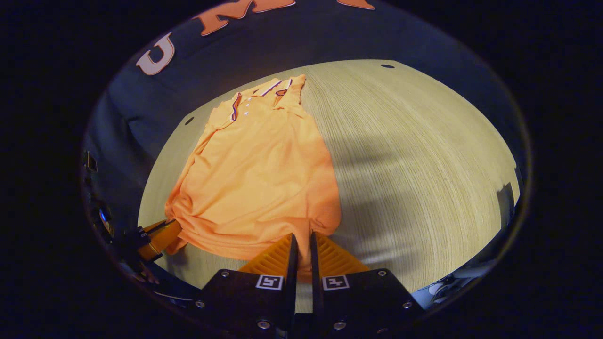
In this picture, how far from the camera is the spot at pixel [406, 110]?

It's 19.7 cm away.

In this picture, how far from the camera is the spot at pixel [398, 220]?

It's 12.1 cm away.

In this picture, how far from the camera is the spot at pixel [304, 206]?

It's 15.6 cm away.

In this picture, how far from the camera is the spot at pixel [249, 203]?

It's 17.7 cm away.

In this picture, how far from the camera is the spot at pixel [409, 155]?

It's 15.5 cm away.

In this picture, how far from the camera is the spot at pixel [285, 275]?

It's 7.4 cm away.

